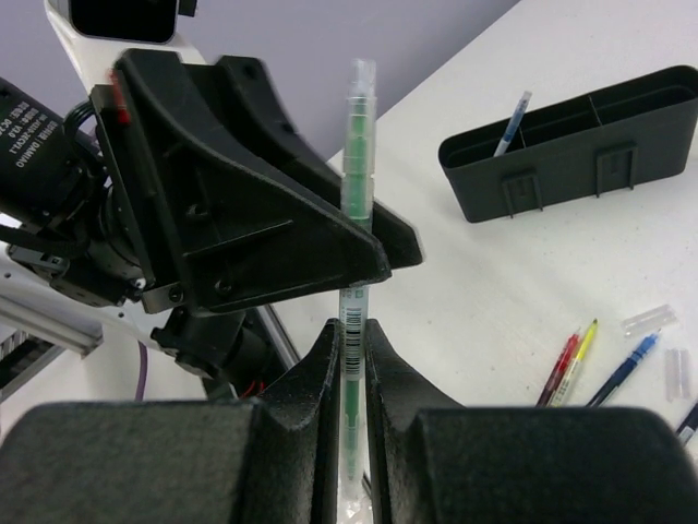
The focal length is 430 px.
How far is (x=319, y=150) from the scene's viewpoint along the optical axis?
74.6 cm

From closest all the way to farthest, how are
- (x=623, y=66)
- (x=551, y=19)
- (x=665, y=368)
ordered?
(x=665, y=368) → (x=623, y=66) → (x=551, y=19)

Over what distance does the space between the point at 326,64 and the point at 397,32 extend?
133 mm

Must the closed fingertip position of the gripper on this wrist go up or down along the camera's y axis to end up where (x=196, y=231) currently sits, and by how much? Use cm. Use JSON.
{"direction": "up", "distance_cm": 3.1}

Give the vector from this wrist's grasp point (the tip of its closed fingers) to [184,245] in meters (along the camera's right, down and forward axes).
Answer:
(-0.062, -0.027, 0.007)

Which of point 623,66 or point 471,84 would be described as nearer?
point 623,66

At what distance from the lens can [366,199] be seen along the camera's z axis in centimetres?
13.0

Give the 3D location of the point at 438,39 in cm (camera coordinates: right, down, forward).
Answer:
(14.0, -39.3, 73.3)

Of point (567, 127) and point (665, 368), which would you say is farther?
point (567, 127)

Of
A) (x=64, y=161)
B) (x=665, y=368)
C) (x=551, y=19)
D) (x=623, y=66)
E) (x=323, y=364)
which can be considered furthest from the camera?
(x=551, y=19)

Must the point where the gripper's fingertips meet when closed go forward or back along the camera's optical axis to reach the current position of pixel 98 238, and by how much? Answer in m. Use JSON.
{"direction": "forward", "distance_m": 0.081}

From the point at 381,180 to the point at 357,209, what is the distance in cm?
51.5

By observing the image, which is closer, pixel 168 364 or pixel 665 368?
pixel 665 368

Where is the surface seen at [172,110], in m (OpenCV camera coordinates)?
(-0.061, -0.052, 0.140)

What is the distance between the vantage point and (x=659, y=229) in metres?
0.421

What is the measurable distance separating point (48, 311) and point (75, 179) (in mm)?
575

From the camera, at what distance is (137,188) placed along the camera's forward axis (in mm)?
162

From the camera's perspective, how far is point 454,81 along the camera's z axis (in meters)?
0.678

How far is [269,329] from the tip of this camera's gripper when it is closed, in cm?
43.4

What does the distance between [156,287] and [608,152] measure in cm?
42.5

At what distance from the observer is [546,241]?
0.467 meters

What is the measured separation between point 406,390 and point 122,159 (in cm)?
13.7

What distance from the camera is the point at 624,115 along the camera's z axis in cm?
43.1

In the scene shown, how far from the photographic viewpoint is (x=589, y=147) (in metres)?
0.413

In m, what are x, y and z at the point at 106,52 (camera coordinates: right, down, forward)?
(-0.098, -0.084, 0.166)

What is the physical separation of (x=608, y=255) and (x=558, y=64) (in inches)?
12.74

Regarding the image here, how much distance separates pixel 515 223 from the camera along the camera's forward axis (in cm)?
49.7
